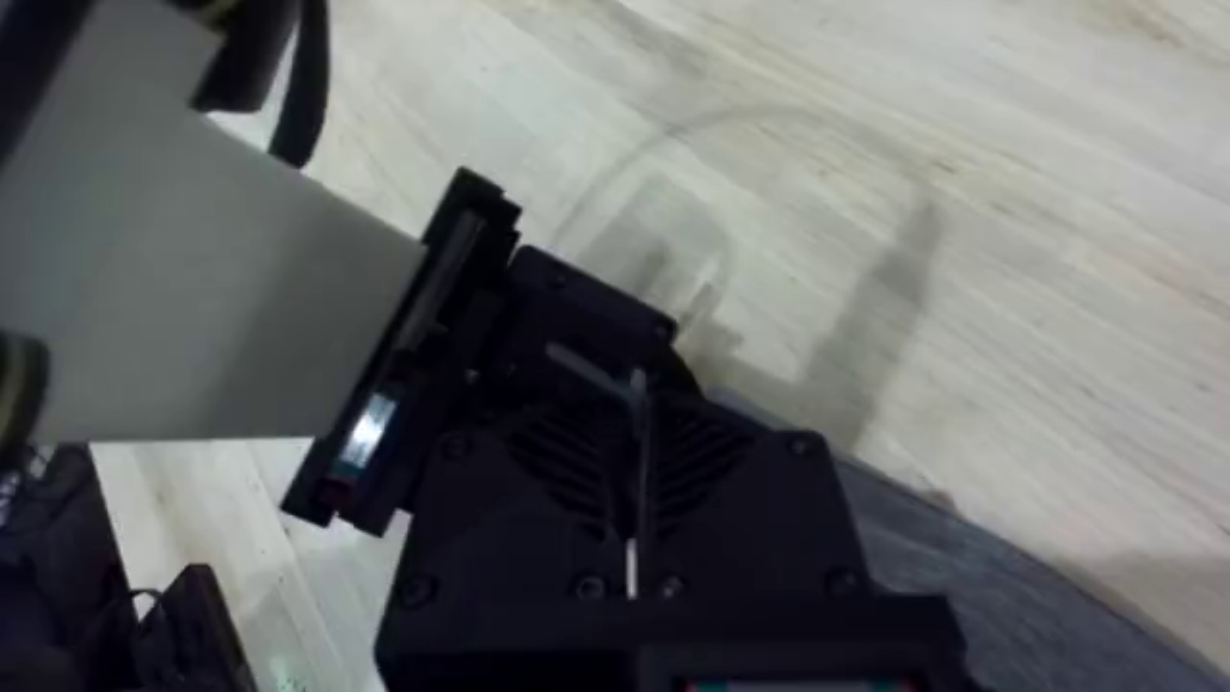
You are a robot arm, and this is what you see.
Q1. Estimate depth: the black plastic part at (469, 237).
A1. Seen from the camera, the black plastic part at (469, 237) lies at a depth of 7.5 inches.

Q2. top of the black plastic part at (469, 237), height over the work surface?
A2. Measured up from the work surface, the highest point of the black plastic part at (469, 237) is at 6.6 inches.

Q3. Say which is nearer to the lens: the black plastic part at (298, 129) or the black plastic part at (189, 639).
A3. Of the black plastic part at (189, 639) and the black plastic part at (298, 129), the one nearer the lens is the black plastic part at (298, 129).

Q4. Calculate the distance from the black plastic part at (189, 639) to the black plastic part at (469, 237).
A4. Measured point to point, the black plastic part at (189, 639) and the black plastic part at (469, 237) are 14.8 inches apart.

